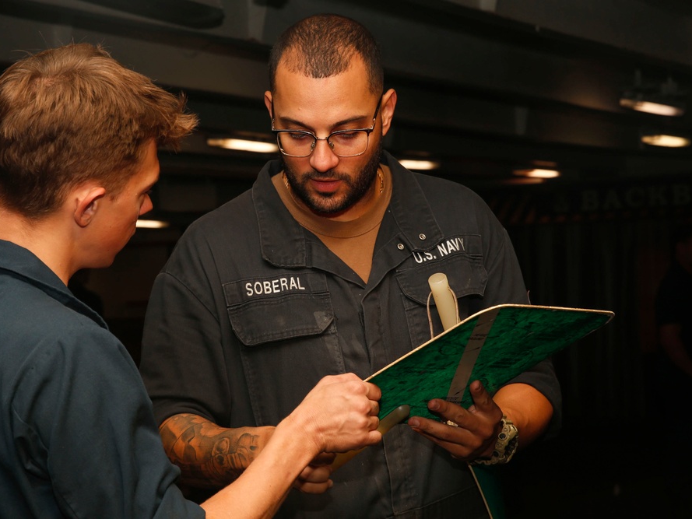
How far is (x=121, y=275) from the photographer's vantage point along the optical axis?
421cm

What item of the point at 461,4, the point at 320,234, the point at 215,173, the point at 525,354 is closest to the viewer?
the point at 525,354

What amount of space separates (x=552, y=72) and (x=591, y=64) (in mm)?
393

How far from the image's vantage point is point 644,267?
5781mm

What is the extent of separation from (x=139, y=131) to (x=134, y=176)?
0.07 meters

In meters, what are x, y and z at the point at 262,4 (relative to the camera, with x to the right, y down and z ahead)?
(-0.39, -1.21, 3.85)

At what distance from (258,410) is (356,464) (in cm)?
24

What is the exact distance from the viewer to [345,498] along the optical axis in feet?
5.65

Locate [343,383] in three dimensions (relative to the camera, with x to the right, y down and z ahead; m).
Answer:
(0.00, 0.21, 1.38)

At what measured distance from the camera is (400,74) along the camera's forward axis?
444 cm

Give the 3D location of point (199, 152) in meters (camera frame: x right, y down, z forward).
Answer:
(-0.82, -0.60, 4.58)

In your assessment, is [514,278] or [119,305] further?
[119,305]

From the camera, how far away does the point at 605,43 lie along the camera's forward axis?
4.70 m

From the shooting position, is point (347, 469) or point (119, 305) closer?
point (347, 469)

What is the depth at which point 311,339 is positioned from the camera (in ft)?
5.81

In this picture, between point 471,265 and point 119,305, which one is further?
point 119,305

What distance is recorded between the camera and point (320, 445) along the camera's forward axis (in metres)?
1.33

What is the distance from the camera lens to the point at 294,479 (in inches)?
49.7

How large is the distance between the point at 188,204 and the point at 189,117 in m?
3.09

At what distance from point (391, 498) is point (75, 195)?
0.97 meters

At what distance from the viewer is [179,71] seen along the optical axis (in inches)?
161

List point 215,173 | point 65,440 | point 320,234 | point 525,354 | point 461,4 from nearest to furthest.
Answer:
1. point 65,440
2. point 525,354
3. point 320,234
4. point 461,4
5. point 215,173

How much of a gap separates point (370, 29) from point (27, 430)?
3636mm
